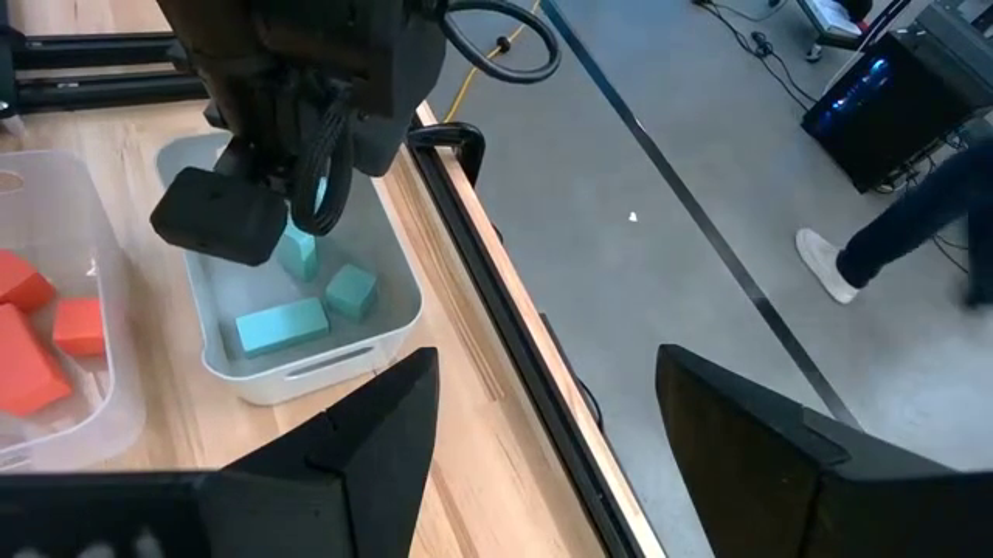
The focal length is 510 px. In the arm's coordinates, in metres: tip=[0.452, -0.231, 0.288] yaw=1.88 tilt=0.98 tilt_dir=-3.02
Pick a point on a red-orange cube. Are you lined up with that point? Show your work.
Red-orange cube: pixel (78, 335)
Where the gripper would land if it went straight down: (410, 540)
Error right in the image ~ -0.229 m
Error up in the image ~ 0.106 m
Image right, in the arm's axes = (cos(yaw), sin(yaw)) = (cos(1.88), sin(1.88)) = (-0.304, 0.953)
Image up, in the arm's axes = (-sin(yaw), cos(yaw)) = (-0.953, -0.304)
Move = error right * image right + error up * image up = -0.229 * (-0.304, 0.953) + 0.106 * (-0.953, -0.304) = (-0.031, -0.250) m
Goal = tip + move = (0.452, -0.231) + (-0.031, -0.250) = (0.421, -0.481) m
Length of the move = sqrt((-0.031)**2 + (-0.250)**2) = 0.252 m
Lined up (within 0.02 m)? 0.252 >= 0.02, so no
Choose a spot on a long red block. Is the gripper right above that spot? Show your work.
Long red block: pixel (25, 287)
Where the gripper would land if it went straight down: (410, 540)
Error right in the image ~ -0.271 m
Error up in the image ~ 0.135 m
Image right, in the arm's axes = (cos(yaw), sin(yaw)) = (cos(1.88), sin(1.88)) = (-0.304, 0.953)
Image up, in the arm's axes = (-sin(yaw), cos(yaw)) = (-0.953, -0.304)
Move = error right * image right + error up * image up = -0.271 * (-0.304, 0.953) + 0.135 * (-0.953, -0.304) = (-0.046, -0.299) m
Goal = tip + move = (0.452, -0.231) + (-0.046, -0.299) = (0.406, -0.530) m
Length of the move = sqrt((-0.046)**2 + (-0.299)**2) = 0.303 m
Lined up (within 0.02 m)? 0.303 >= 0.02, so no
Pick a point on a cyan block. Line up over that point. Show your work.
Cyan block: pixel (284, 326)
Where the gripper would land if it went straight down: (410, 540)
Error right in the image ~ -0.111 m
Error up in the image ~ 0.137 m
Image right, in the arm's axes = (cos(yaw), sin(yaw)) = (cos(1.88), sin(1.88)) = (-0.304, 0.953)
Image up, in the arm's axes = (-sin(yaw), cos(yaw)) = (-0.953, -0.304)
Move = error right * image right + error up * image up = -0.111 * (-0.304, 0.953) + 0.137 * (-0.953, -0.304) = (-0.097, -0.147) m
Goal = tip + move = (0.452, -0.231) + (-0.097, -0.147) = (0.355, -0.378) m
Length of the move = sqrt((-0.097)**2 + (-0.147)**2) = 0.176 m
Lined up to begin with (within 0.02 m)? 0.176 >= 0.02, so no
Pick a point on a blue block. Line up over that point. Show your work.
Blue block: pixel (298, 250)
Where the gripper would land if it went straight down: (410, 540)
Error right in the image ~ -0.109 m
Error up in the image ~ 0.184 m
Image right, in the arm's axes = (cos(yaw), sin(yaw)) = (cos(1.88), sin(1.88)) = (-0.304, 0.953)
Image up, in the arm's axes = (-sin(yaw), cos(yaw)) = (-0.953, -0.304)
Move = error right * image right + error up * image up = -0.109 * (-0.304, 0.953) + 0.184 * (-0.953, -0.304) = (-0.142, -0.160) m
Goal = tip + move = (0.452, -0.231) + (-0.142, -0.160) = (0.310, -0.391) m
Length of the move = sqrt((-0.142)**2 + (-0.160)**2) = 0.214 m
Lined up to begin with (within 0.02 m)? 0.214 >= 0.02, so no
